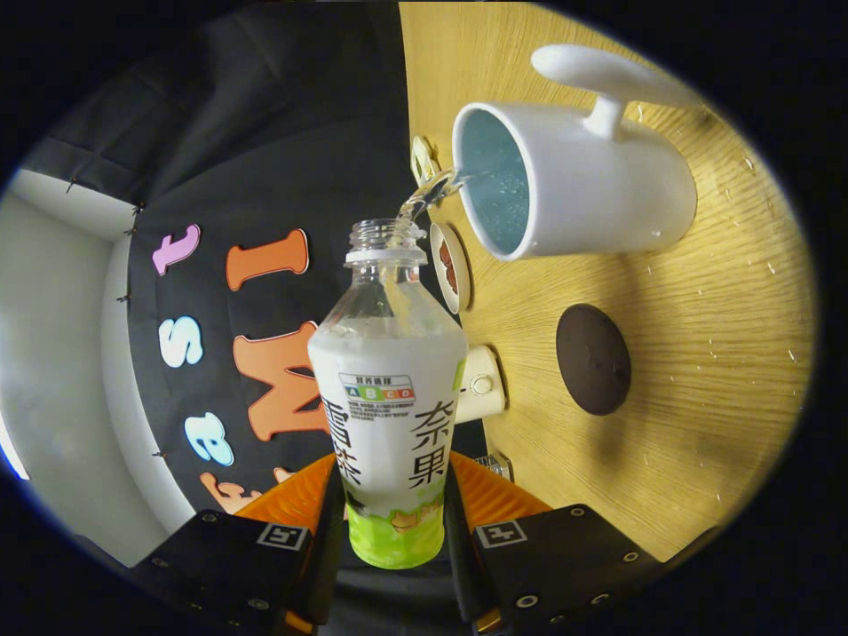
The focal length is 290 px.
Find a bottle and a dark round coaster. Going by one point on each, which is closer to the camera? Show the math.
Bottle: at (388, 340), depth ≈ 8.3 cm
Dark round coaster: at (589, 385), depth ≈ 18.2 cm
Compare the depths: 8.3 < 18.2
Closer to the camera: bottle
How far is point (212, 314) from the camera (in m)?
0.774
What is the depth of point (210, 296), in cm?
78.1
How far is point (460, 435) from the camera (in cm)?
69.6
